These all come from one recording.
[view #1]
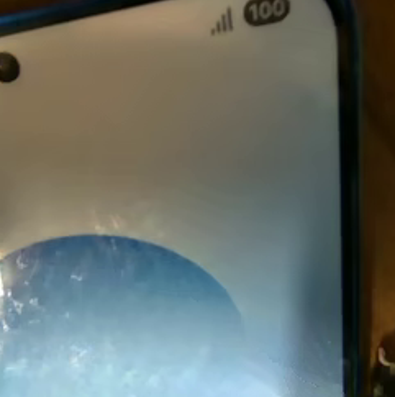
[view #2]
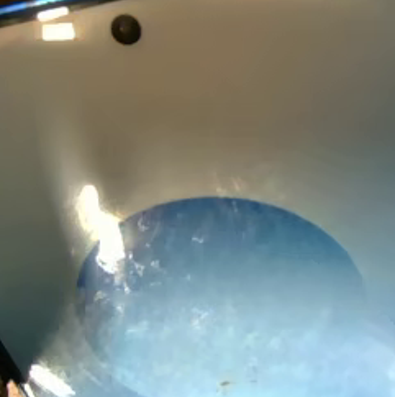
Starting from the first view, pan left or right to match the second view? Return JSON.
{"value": "left"}

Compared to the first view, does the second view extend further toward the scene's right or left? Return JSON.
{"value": "left"}

